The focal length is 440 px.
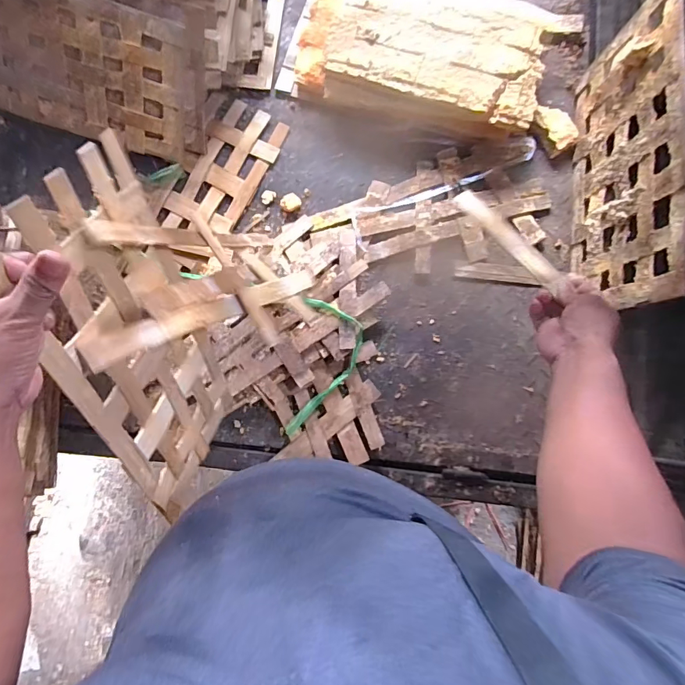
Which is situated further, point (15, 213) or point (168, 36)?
point (168, 36)

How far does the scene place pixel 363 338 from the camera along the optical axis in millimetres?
813

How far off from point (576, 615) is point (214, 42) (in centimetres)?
90.9

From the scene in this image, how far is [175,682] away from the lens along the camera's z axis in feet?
0.73

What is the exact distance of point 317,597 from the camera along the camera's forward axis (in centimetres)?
25.7

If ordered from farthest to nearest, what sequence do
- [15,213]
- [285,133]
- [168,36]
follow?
[285,133] > [168,36] > [15,213]

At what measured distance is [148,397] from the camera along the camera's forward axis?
538 mm

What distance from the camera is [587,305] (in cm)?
57.3

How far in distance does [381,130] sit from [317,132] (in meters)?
0.12

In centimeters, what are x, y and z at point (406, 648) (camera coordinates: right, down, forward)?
(3.1, 15.2, 21.9)

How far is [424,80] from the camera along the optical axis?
80.2 cm

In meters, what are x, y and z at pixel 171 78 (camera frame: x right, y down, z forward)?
(-0.304, -0.462, 0.769)

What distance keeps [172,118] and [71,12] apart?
0.21 m

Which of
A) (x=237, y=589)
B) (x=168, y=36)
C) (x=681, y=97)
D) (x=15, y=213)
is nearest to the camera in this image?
(x=237, y=589)

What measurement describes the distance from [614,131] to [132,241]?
780 millimetres

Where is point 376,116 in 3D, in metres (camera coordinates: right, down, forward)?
(0.061, -0.442, 0.892)

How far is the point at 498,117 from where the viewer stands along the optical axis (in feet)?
2.63

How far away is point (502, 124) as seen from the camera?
31.79 inches

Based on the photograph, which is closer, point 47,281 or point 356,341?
point 47,281

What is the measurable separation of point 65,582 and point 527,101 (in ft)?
6.31

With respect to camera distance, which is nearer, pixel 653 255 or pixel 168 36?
pixel 653 255

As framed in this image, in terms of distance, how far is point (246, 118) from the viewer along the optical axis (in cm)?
87.8

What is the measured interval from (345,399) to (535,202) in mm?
500
